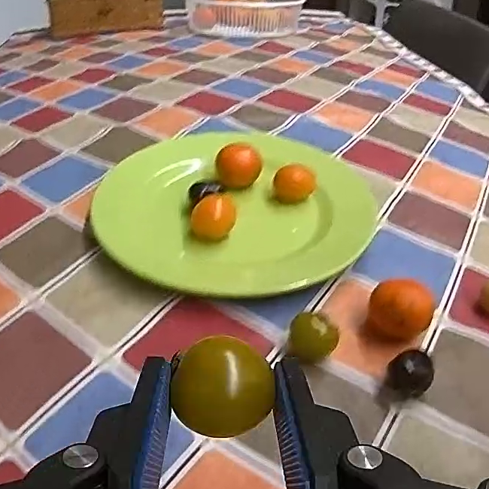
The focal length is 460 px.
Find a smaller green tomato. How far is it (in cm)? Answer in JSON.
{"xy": [313, 335], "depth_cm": 24.8}
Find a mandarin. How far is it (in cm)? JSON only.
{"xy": [401, 308], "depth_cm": 25.2}
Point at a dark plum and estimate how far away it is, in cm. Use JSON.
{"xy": [410, 373], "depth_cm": 22.7}
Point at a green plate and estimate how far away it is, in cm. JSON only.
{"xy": [287, 261], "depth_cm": 31.2}
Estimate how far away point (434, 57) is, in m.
0.765
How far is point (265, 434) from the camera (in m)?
0.223
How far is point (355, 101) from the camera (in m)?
0.581
